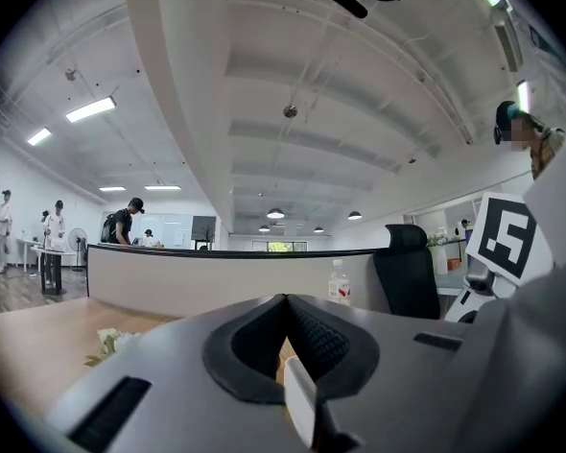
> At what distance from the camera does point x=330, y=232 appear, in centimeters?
674cm.
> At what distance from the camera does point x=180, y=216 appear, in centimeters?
439cm.
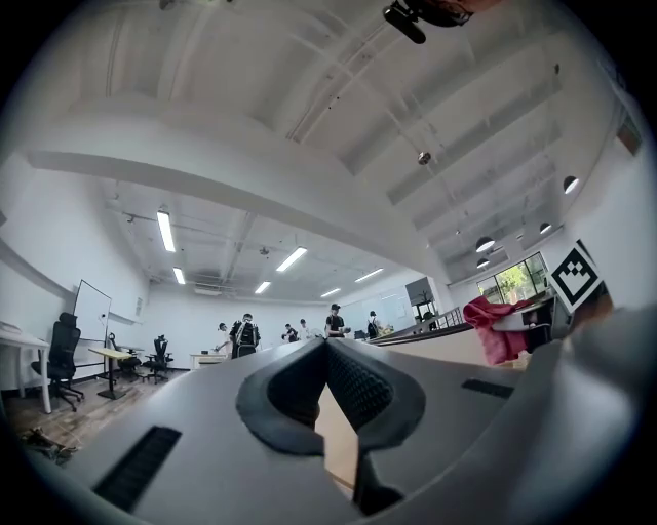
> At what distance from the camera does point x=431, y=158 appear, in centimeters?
237cm.
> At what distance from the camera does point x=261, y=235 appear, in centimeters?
349cm.
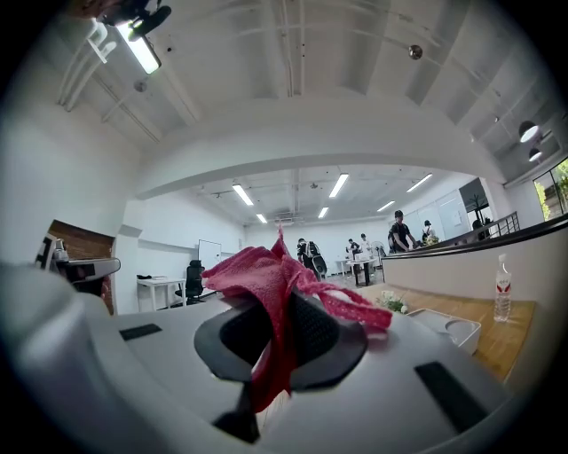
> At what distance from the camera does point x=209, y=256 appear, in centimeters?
355cm.
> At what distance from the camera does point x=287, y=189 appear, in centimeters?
435cm.
